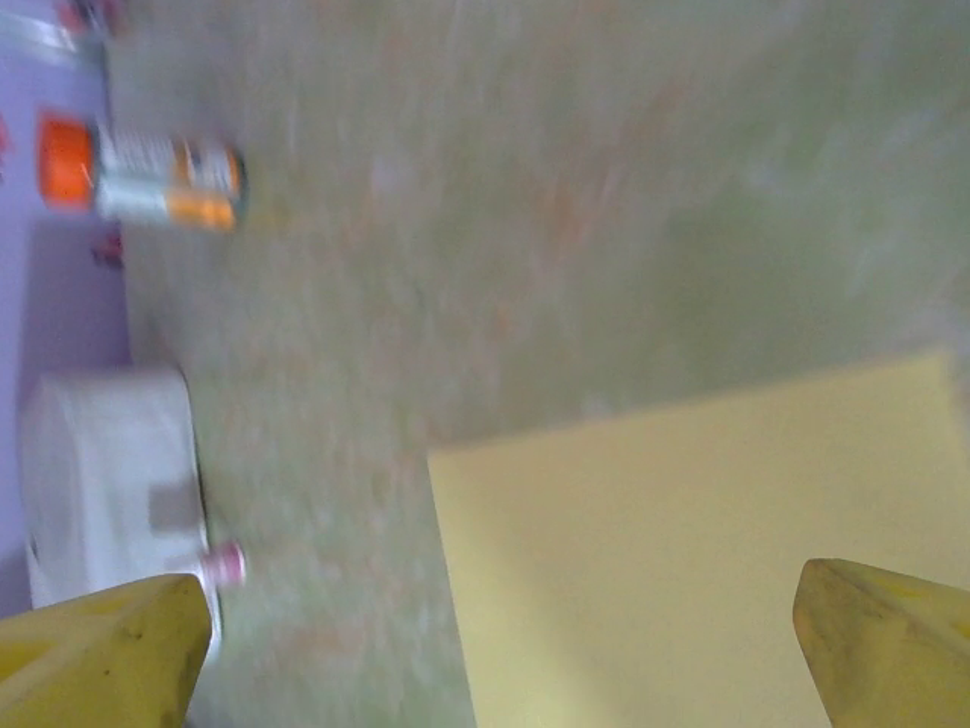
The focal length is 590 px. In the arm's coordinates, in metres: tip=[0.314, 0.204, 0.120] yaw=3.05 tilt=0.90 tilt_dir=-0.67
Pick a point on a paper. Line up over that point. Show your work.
Paper: pixel (713, 561)
Where the gripper would land: (770, 491)
Offset right in the picture ≈ -0.018 m
Offset up in the picture ≈ -0.024 m
Picture right, in the arm's axes = (cos(yaw), sin(yaw)) = (cos(3.05), sin(3.05)) = (-0.996, 0.091)
Picture up, in the arm's axes = (-sin(yaw), cos(yaw)) = (-0.091, -0.996)
Move = offset right · picture right + offset up · picture up = -0.018 · (-0.996, 0.091) + (-0.024) · (-0.091, -0.996) = (0.020, 0.022) m
Target = tip + move = (0.314, 0.204) + (0.020, 0.022) = (0.334, 0.226) m
Distance to move = √(0.020² + 0.022²) = 0.030 m
Already lined up (within 0.02 m)? 0.030 ≥ 0.02, so no
